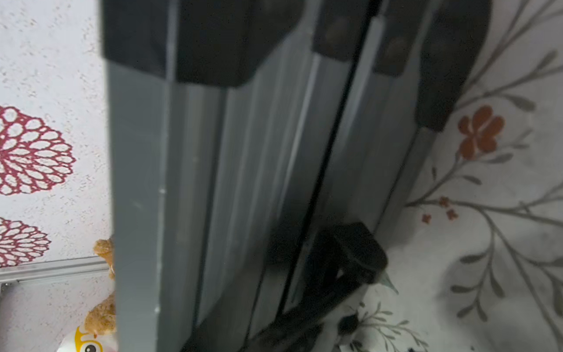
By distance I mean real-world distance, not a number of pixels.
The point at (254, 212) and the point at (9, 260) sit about 930 millimetres from each other.
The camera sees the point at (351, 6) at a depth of 73 millimetres.
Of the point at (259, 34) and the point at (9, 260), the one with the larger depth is the point at (9, 260).
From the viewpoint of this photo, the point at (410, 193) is 118 millimetres away.
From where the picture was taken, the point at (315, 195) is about 94 millimetres away.
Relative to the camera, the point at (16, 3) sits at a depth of 402 millimetres.
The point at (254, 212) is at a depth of 84 millimetres.
